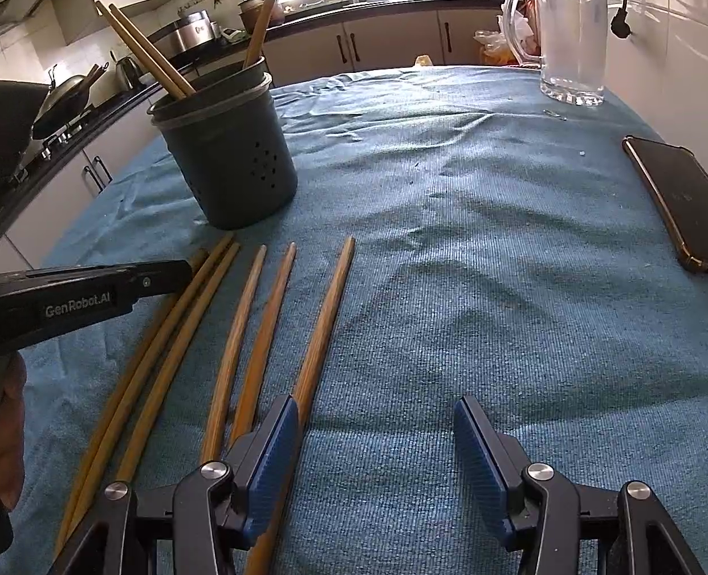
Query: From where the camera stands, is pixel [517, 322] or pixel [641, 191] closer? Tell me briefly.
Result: Pixel [517, 322], by the look of it.
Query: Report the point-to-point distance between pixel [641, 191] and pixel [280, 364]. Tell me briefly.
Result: About 26.2cm, straight-line.
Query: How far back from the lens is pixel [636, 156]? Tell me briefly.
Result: Its depth is about 19.9cm.
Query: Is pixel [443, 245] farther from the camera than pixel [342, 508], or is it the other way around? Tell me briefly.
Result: I'd go with pixel [443, 245].
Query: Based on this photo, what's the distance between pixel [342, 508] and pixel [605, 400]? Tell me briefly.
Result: Best guess: 10.9cm.
